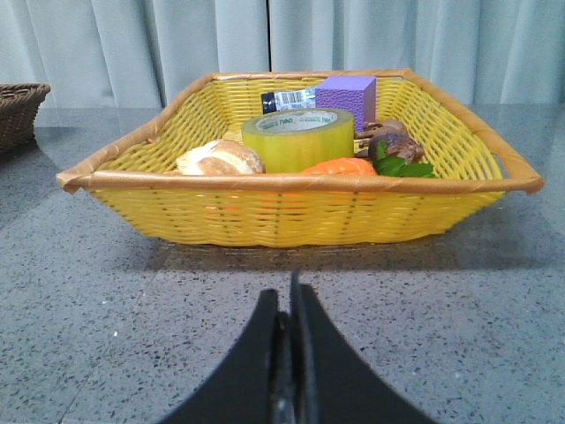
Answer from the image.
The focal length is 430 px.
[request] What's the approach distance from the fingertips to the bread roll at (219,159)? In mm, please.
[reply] 230 mm in the pointing direction.
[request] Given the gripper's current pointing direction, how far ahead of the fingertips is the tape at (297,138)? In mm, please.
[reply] Approximately 277 mm.
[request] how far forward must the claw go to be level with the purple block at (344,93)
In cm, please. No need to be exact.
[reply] 42 cm or so.
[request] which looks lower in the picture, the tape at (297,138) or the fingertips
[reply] The fingertips are lower in the picture.
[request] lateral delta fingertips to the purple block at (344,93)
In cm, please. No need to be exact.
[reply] Looks like 7 cm right.
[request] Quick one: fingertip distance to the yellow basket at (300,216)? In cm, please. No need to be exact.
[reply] About 16 cm from the yellow basket at (300,216).
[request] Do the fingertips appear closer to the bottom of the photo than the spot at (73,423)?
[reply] No.
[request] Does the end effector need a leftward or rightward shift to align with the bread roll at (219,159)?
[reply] Easy: left.
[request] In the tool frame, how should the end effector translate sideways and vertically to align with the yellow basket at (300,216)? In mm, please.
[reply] Go 9 mm right and 35 mm down.
